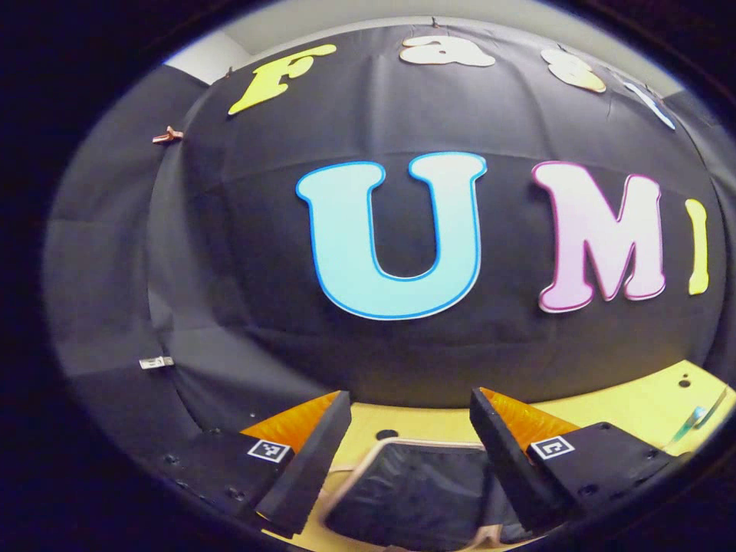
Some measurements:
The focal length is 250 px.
<question>Say how far point (383,266) is from point (516,356).
Options: 31.8 cm | 60.0 cm | 113.1 cm | 213.2 cm</question>
<answer>31.8 cm</answer>
<question>Depth reading at point (425,120)?
Options: 21.6 cm | 33.7 cm | 52.5 cm | 81.9 cm</question>
<answer>33.7 cm</answer>
<question>Between point (425,120) and point (306,299), what's the distance?
Options: 42.6 cm | 106.5 cm | 67.3 cm</question>
<answer>42.6 cm</answer>
<question>I'd like to know which is nearer the camera: point (243,371) or point (383,266).
Options: point (243,371) | point (383,266)</question>
<answer>point (383,266)</answer>
<question>Length of the straight line joining point (496,297) and point (602,337)?
Options: 16.0 cm | 28.7 cm | 8.9 cm</question>
<answer>28.7 cm</answer>
<question>How far is point (602,337) from where the picture was taken?
Options: 50.7 cm | 19.5 cm | 12.1 cm | 31.5 cm</question>
<answer>31.5 cm</answer>
<question>What's the depth to point (306,299)?
Options: 45.4 cm | 177.9 cm | 89.9 cm</question>
<answer>45.4 cm</answer>
